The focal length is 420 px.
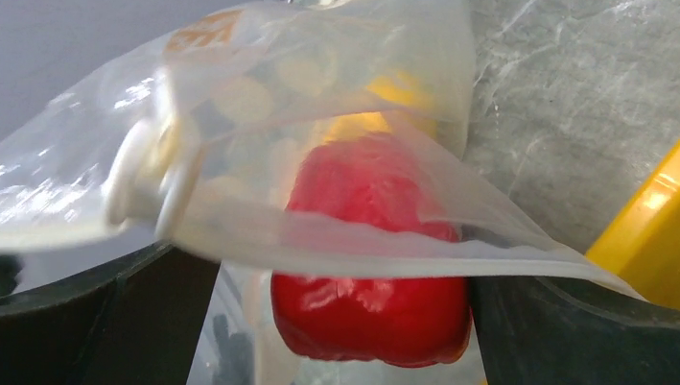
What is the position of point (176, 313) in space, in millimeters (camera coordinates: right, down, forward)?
(-44, 32, 115)

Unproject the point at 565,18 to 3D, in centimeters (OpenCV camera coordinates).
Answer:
(12.2, -9.4, 21.5)

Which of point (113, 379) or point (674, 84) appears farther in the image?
point (674, 84)

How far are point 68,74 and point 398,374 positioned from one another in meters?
0.383

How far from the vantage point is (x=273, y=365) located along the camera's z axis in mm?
365

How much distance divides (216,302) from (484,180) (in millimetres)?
312

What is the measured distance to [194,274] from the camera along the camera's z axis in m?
0.126

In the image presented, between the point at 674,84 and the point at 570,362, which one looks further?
the point at 674,84

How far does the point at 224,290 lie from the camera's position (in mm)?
427

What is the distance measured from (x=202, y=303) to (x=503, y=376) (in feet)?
0.295

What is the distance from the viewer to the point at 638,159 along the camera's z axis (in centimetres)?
18.8

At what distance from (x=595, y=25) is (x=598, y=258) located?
13.1cm

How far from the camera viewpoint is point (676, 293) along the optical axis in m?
0.171

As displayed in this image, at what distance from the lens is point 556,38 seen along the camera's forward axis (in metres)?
0.218

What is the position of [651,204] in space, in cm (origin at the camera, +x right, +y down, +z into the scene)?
(10.5, 0.4, 13.5)

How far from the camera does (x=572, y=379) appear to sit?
72mm

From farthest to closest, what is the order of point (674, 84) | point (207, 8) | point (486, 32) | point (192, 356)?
point (207, 8) → point (486, 32) → point (674, 84) → point (192, 356)

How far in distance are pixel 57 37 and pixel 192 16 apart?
0.388 feet

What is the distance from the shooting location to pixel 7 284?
12.7cm

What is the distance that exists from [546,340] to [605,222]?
0.146 meters

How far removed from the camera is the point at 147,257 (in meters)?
0.105

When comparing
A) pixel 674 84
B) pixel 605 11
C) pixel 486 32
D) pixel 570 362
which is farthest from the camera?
pixel 486 32
